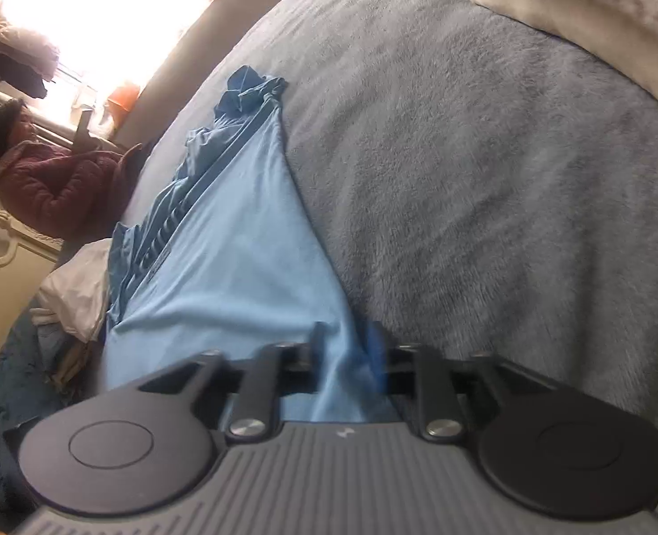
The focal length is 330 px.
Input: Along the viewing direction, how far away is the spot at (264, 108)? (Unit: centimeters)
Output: It's roughly 36.5 cm from the lens.
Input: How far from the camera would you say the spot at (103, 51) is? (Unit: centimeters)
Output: 147.6 cm from the camera.
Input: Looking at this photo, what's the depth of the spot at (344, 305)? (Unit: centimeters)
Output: That's 16.6 cm.
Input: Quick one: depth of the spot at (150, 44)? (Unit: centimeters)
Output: Maybe 158.7 cm.
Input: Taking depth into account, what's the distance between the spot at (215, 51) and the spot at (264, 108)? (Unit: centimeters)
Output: About 128.1 cm apart.
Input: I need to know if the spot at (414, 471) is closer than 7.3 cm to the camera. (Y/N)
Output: Y.
